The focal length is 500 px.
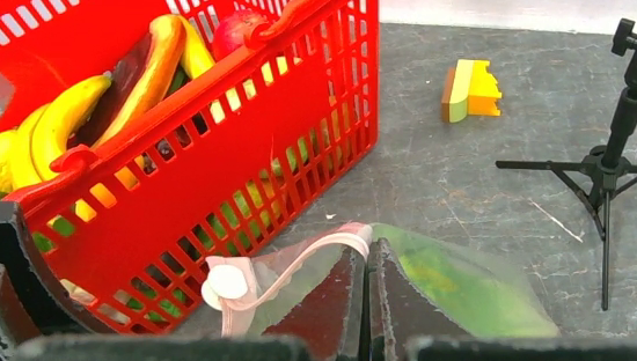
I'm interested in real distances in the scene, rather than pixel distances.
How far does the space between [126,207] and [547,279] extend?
1.176 feet

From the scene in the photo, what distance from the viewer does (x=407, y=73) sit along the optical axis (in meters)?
0.660

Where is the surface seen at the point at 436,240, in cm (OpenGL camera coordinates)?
(11.9, -6.0, -49.2)

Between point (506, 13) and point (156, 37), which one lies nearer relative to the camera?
point (156, 37)

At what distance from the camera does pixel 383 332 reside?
0.079m

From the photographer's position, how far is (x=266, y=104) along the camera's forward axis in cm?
40.7

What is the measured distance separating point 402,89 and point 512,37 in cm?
17.6

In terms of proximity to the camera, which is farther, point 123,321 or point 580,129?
point 580,129

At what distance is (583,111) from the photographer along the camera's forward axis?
55.4cm

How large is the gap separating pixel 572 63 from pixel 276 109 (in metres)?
0.413

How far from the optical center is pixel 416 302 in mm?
93

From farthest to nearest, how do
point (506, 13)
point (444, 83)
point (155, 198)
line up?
point (506, 13)
point (444, 83)
point (155, 198)

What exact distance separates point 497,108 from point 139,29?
427 millimetres

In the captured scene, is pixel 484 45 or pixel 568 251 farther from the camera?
pixel 484 45

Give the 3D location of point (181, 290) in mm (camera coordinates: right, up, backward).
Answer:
(-123, -101, -467)

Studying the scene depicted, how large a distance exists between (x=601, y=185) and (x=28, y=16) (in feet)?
1.918

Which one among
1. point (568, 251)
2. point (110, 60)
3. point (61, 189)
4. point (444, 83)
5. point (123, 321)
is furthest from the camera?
point (444, 83)

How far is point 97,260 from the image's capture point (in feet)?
1.199

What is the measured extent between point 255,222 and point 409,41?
1.213ft

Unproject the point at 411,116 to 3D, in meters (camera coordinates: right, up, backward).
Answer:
(0.116, 0.079, -0.608)

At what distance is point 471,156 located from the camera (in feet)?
1.798

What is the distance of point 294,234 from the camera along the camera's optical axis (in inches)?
21.07

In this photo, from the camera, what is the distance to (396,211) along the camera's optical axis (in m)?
0.525
